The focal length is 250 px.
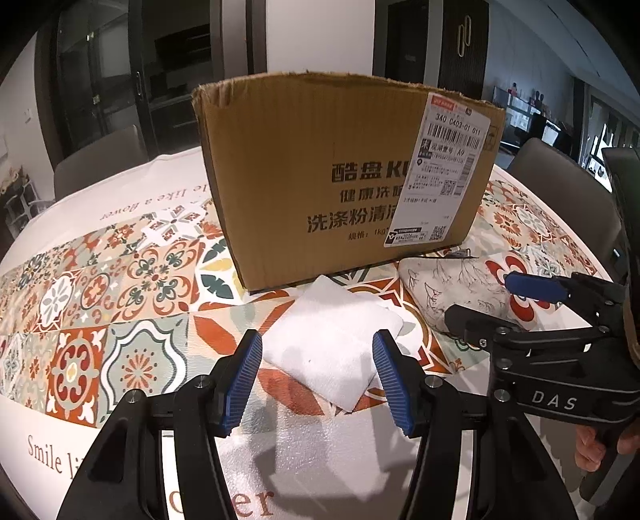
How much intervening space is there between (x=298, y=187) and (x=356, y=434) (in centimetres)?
14.8

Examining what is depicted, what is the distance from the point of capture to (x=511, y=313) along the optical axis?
0.17 metres

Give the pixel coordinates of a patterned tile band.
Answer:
(100,288)

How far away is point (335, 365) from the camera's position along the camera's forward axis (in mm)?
151

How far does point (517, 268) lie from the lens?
8.45 inches

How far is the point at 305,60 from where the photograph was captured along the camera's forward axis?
36.58 inches

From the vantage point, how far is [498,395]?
61mm

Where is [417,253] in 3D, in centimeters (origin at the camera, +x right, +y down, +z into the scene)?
(9.4, -1.7, 21.8)

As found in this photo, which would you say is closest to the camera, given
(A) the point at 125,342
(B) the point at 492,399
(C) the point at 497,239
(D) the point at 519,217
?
(B) the point at 492,399

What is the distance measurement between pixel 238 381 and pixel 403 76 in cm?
340.8

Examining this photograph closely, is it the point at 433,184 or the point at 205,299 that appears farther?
the point at 205,299

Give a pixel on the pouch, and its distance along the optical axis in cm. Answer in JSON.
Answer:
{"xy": [452, 292], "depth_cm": 16.6}

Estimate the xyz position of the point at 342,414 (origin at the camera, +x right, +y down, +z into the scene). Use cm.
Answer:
(1.5, 8.6, 13.0)

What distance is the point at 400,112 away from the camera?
0.377 feet

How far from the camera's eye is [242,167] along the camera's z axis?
0.12m

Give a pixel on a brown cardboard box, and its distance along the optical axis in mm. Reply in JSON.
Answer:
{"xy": [320, 180], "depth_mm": 135}

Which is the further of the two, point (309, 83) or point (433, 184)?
point (433, 184)

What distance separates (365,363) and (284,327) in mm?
61

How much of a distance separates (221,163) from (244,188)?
0.064 ft

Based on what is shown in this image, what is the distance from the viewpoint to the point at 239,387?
83 mm

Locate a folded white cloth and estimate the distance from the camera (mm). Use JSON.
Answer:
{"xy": [332, 340], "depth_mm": 163}
